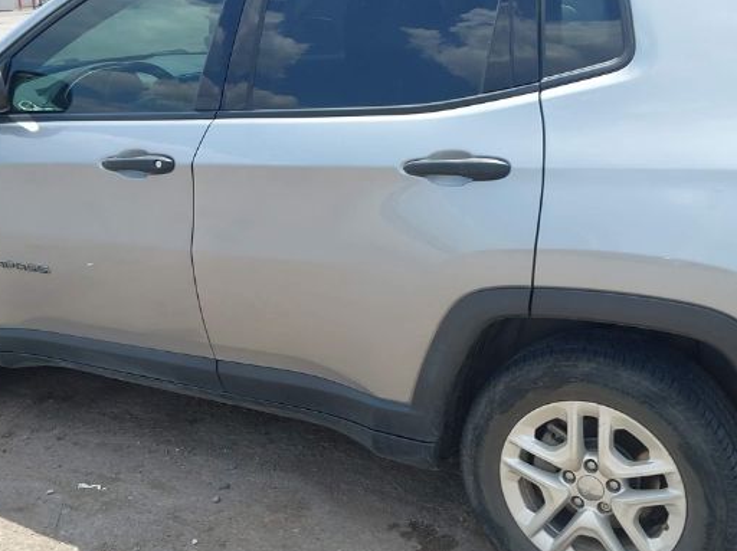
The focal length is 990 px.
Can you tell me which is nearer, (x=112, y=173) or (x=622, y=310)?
(x=622, y=310)

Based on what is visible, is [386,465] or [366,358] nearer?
[366,358]

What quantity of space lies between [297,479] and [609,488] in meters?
1.30

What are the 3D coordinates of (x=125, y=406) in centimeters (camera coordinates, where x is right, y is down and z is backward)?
(-102, 55, -422)

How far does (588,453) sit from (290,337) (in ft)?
3.24

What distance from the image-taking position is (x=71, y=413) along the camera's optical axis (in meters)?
4.17

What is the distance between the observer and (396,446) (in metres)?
3.01

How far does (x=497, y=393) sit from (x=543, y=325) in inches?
9.0

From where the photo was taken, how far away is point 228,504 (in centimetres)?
345

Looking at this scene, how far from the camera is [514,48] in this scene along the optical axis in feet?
8.74

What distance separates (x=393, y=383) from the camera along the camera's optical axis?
116 inches

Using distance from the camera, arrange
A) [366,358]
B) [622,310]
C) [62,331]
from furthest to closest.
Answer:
[62,331]
[366,358]
[622,310]

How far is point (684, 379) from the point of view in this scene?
2527 millimetres

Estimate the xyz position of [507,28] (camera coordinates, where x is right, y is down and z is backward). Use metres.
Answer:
(0.38, -0.67, -2.68)

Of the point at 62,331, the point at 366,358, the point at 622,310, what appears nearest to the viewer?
the point at 622,310

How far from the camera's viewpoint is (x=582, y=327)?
2709 millimetres

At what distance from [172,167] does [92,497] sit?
1233mm

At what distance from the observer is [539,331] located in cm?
280

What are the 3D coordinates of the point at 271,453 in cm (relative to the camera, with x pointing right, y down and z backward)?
(-37, 67, -377)

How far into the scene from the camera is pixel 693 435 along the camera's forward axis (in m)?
2.49

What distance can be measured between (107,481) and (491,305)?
174cm

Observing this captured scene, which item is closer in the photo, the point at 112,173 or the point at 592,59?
the point at 592,59

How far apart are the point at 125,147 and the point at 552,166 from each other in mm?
1458
